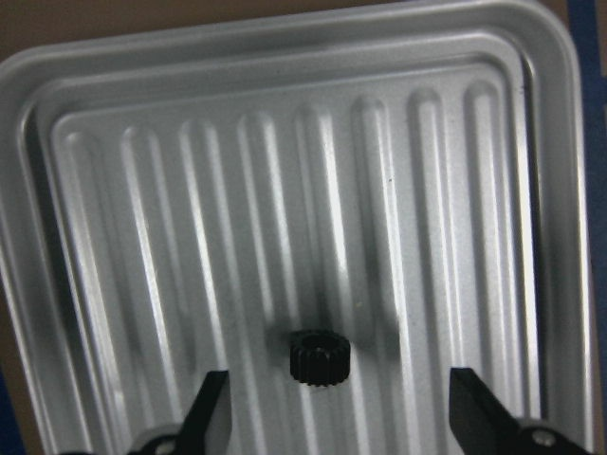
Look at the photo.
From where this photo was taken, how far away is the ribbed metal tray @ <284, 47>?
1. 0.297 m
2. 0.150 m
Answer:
2
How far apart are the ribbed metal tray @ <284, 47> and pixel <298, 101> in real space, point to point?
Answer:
0.018 m
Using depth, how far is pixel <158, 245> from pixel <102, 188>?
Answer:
0.028 m
